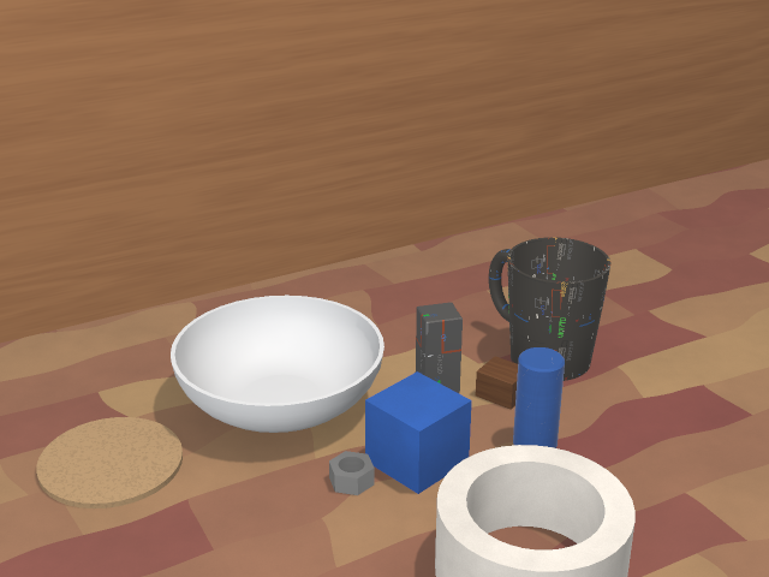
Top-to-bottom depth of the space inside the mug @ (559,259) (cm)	8 centimeters
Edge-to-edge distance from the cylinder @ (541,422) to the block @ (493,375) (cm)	3 centimeters
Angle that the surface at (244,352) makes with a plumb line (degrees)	49 deg
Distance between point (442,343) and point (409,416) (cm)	8 centimeters
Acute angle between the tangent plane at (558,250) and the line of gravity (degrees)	4 deg
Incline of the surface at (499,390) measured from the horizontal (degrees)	90 deg
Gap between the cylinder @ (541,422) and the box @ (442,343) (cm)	5 centimeters
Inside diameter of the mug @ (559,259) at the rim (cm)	7 centimeters
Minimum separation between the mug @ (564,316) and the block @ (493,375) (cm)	2 centimeters
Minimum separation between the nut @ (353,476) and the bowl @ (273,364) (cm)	3 centimeters
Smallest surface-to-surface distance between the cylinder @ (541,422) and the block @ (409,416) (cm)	3 centimeters
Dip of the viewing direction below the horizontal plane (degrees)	28 deg
